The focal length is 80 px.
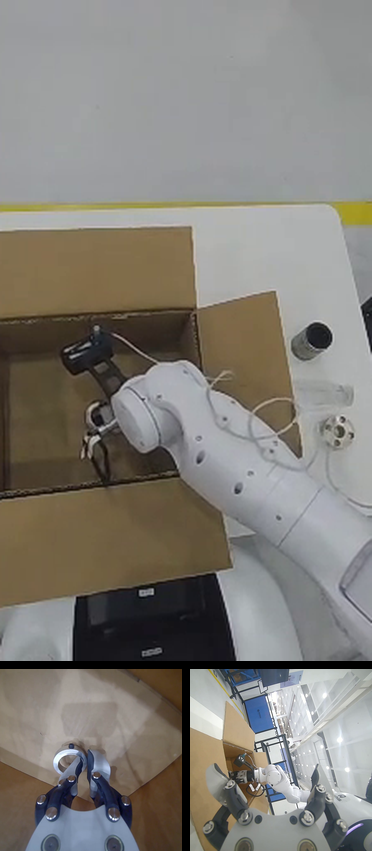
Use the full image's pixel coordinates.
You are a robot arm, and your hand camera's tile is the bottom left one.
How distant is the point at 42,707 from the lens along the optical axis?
0.098 meters

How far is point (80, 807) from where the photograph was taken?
178 mm

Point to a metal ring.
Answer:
(56, 762)

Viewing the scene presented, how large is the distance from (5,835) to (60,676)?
214 millimetres

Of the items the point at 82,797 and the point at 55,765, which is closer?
the point at 55,765

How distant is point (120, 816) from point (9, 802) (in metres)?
0.172

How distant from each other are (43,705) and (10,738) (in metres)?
0.092

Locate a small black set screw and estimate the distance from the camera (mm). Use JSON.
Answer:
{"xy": [71, 745], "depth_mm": 111}

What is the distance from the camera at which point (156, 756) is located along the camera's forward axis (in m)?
0.121

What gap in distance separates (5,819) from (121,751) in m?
0.199

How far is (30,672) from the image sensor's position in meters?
0.078

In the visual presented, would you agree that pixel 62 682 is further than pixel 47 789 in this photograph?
No

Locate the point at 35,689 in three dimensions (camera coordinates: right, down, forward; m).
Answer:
(-0.068, -0.087, 0.087)

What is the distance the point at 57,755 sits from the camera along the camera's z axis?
0.365 ft

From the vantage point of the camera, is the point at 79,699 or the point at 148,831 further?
the point at 148,831

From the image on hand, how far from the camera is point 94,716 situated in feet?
0.327

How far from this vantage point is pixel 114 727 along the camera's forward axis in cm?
10.4

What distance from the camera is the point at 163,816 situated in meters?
0.106

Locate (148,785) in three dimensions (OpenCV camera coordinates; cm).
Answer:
(10.1, 4.6, 14.5)
